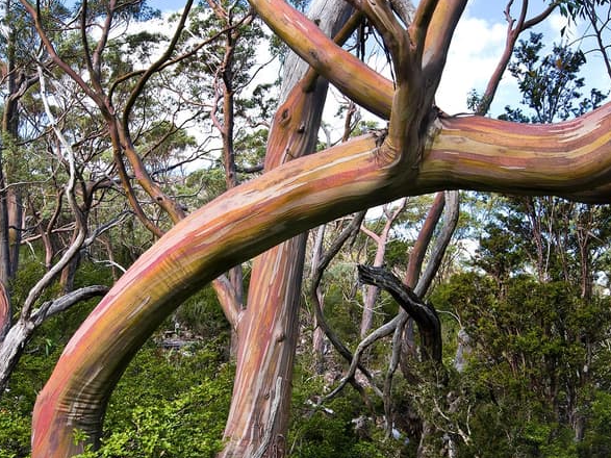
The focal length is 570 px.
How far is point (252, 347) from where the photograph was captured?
3.28 meters

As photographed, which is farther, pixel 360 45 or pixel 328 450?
pixel 328 450

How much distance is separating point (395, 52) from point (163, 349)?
8908mm

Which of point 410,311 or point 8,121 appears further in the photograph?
point 8,121

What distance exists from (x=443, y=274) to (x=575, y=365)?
1022 cm

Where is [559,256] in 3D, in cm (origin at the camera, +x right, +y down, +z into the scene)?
(205, 22, 456)

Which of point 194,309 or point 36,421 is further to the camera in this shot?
point 194,309

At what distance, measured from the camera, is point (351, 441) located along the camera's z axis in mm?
4760

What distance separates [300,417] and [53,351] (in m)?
3.68

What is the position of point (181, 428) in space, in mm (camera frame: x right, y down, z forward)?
(-636, 1025, 2946)

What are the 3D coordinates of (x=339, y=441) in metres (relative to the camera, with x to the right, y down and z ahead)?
(0.28, 1.75, 4.70)

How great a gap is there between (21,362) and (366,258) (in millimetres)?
11369

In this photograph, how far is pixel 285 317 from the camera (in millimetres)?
3311

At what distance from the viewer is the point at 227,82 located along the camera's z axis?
5.78 meters

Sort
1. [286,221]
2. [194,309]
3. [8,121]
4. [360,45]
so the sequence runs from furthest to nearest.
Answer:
[194,309]
[8,121]
[360,45]
[286,221]

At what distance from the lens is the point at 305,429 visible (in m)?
4.44

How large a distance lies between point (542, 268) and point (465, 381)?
1.47 meters

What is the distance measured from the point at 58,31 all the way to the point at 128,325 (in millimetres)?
6723

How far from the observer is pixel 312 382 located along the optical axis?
5.96 meters

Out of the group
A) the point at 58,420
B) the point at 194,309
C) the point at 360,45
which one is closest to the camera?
the point at 58,420

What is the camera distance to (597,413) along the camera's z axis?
4.20m

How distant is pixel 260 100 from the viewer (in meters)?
9.15

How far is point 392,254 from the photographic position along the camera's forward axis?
12.2 metres
